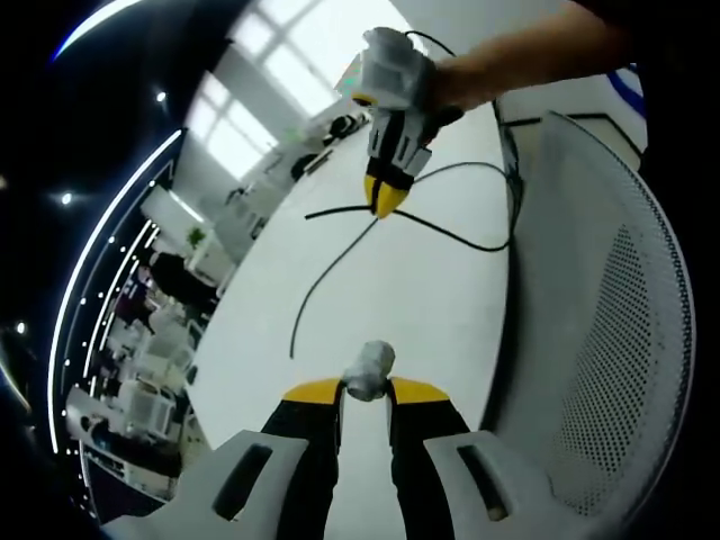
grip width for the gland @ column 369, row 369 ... 19 millimeters.
